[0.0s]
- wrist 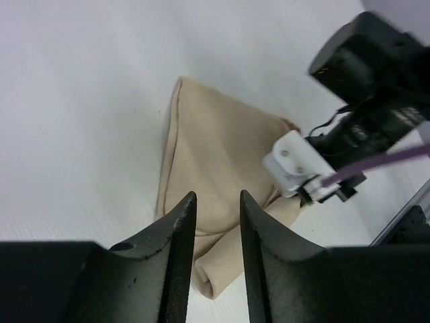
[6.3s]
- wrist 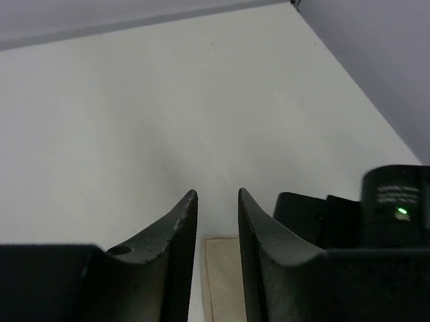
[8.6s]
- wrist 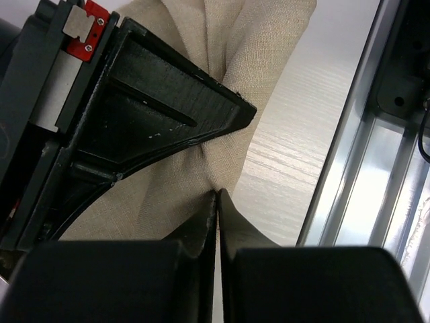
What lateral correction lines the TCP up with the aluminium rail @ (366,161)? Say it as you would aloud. Ninety-nine millimetres right.
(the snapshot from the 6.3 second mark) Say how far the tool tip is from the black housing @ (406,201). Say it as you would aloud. One hundred forty-six millimetres.
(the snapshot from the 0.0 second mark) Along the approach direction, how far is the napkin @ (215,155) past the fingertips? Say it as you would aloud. One hundred forty-nine millimetres.
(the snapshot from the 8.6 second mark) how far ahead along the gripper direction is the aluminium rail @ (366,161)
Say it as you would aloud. Twenty-nine millimetres.
